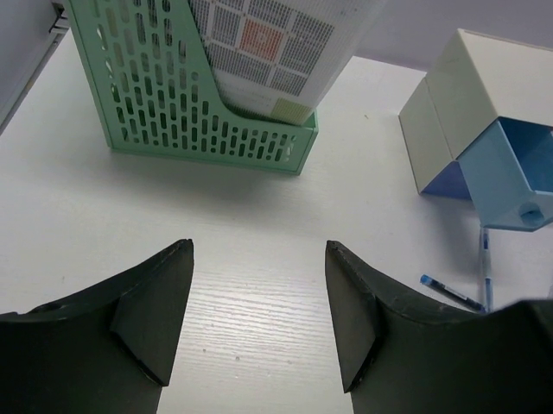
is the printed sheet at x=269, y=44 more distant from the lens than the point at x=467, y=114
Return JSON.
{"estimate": false}

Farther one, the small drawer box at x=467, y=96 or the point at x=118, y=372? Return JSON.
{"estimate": "small drawer box at x=467, y=96"}

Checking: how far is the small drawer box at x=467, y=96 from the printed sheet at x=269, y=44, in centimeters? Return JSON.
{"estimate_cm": 27.8}

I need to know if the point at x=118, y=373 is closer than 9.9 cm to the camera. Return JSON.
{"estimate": true}

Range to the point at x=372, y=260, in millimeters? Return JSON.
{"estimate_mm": 432}

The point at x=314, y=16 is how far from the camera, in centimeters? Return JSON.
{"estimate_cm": 26.8}

